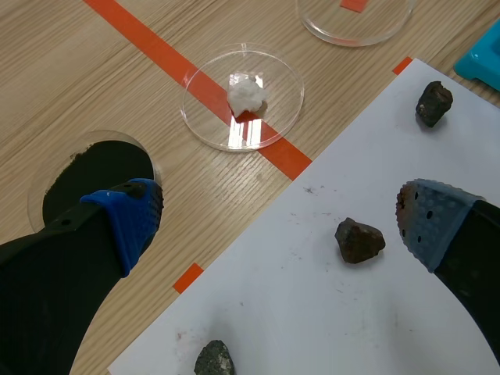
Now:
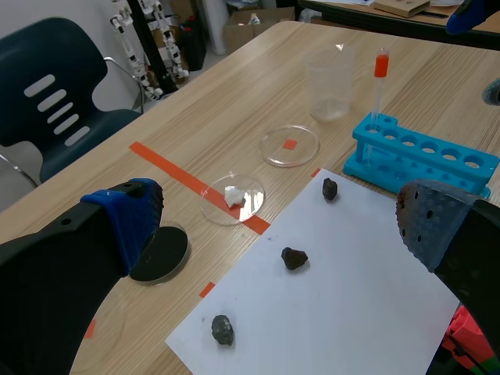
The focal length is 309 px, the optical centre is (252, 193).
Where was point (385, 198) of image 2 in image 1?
out of view
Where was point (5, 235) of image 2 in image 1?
out of view
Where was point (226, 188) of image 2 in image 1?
[232, 78]
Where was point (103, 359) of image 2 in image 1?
out of view
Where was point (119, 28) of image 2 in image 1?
out of view
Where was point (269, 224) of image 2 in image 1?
[309, 160]
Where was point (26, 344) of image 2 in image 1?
on the gripper
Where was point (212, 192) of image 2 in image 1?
[205, 82]
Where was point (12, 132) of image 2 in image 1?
out of view
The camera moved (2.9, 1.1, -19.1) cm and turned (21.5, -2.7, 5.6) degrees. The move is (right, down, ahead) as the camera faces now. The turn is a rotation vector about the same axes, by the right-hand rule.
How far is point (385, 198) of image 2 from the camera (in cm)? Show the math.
In image 1: out of view, so can't triangulate
Depth ≈ 38.6 cm
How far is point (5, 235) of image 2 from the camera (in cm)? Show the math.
In image 1: out of view, so can't triangulate
Depth ≈ 46.4 cm
